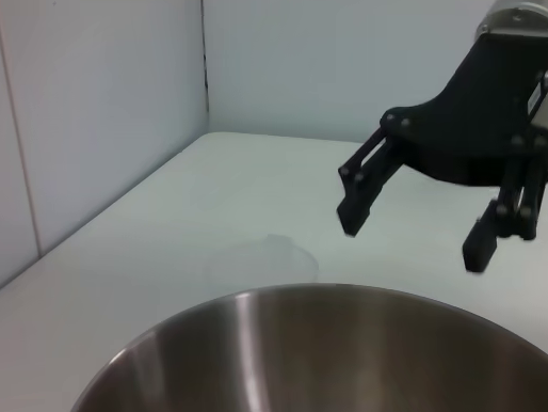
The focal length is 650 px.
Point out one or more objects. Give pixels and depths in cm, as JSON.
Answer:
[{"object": "bowl", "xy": [336, 376], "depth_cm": 34.2}]

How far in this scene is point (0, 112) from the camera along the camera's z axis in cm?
47.9

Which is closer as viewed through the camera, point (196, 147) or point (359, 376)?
point (359, 376)

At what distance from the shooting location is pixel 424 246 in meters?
0.566

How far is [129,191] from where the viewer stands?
67.6 centimetres

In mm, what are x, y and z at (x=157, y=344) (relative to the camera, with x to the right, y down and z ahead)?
(-54, 65, 301)

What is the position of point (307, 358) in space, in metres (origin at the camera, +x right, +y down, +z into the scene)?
(0.017, 0.080, 0.342)

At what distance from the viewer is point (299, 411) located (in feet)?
1.127

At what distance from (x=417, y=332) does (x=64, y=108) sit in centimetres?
37.0

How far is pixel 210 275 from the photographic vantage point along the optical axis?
52.4 cm

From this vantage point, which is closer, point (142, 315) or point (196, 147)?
point (142, 315)

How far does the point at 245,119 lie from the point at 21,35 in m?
0.387

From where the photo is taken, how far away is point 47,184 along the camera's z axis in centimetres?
54.6

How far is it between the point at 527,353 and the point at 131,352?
17.4 cm

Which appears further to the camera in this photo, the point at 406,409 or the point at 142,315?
the point at 142,315

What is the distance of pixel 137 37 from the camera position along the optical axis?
0.655 metres

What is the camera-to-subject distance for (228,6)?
0.789 m

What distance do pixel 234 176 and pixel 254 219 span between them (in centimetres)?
10.9
